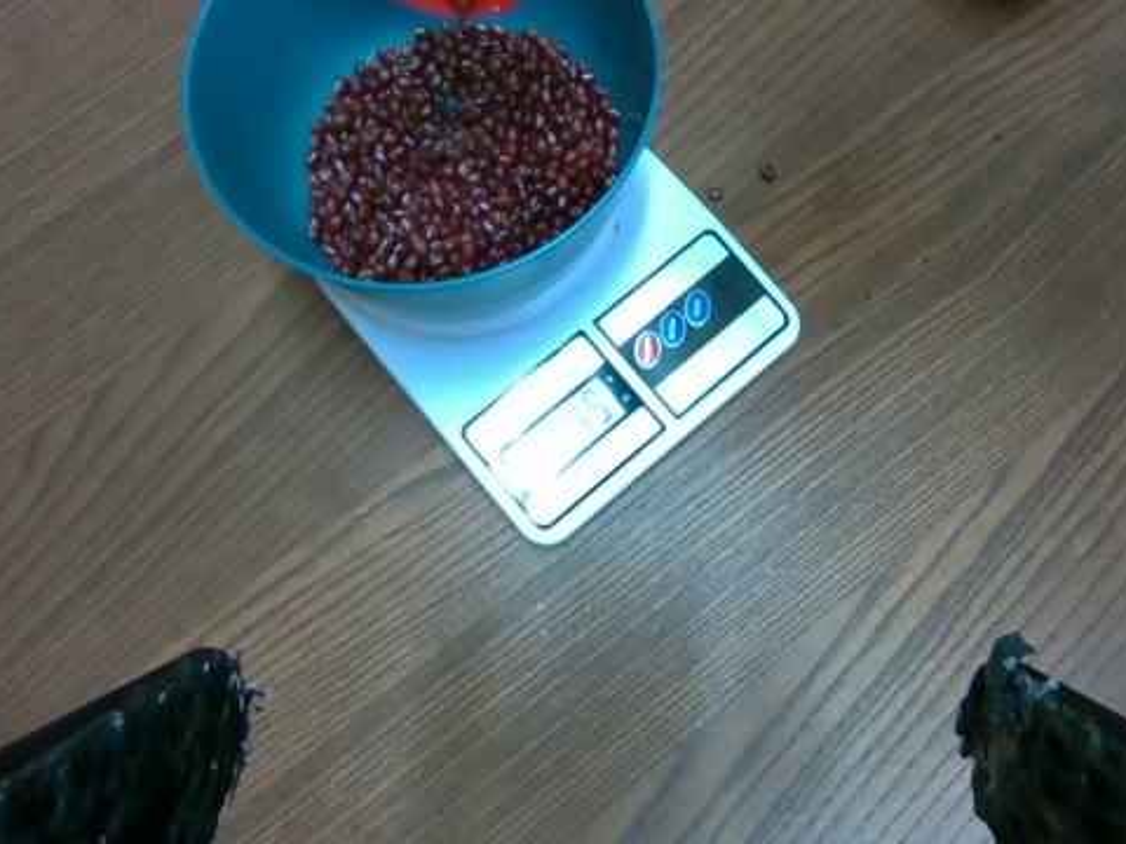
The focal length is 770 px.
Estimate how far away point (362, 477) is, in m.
0.340
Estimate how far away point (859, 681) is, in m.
0.316
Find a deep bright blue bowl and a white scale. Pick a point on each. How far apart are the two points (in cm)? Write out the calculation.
Deep bright blue bowl: at (275, 48), depth ~ 29.9 cm
White scale: at (568, 378), depth ~ 32.6 cm
Difference in the image plane ~ 17.3 cm
Depth difference = 32.6 - 29.9 = 2.7 cm
Straight-line distance = sqrt(difference in the image plane**2 + depth difference**2) = sqrt(17.3**2 + 2.7**2) = 17.5 cm
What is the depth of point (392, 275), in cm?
30.0
